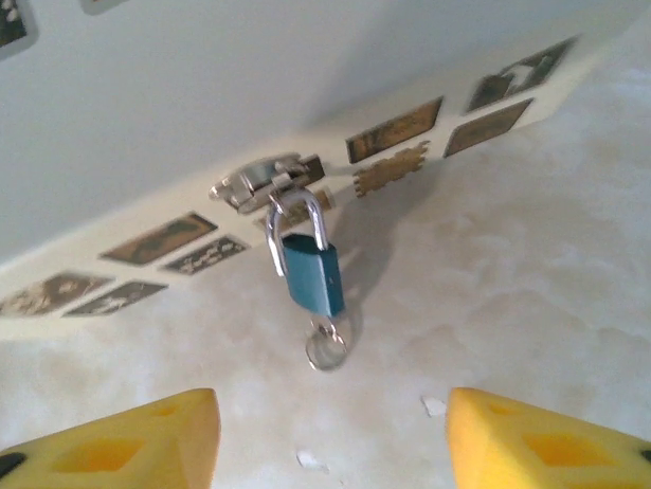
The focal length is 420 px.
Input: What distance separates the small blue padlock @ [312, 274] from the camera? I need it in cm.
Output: ~13.8 centimeters.
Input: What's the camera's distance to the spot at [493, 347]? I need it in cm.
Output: ~15.3 centimeters.
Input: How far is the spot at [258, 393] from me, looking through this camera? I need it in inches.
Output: ~6.3 inches.
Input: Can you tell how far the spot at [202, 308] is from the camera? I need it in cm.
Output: ~16.9 centimeters.
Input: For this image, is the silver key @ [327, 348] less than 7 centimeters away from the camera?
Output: No.
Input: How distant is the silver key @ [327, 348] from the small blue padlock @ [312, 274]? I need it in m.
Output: ~0.038 meters.
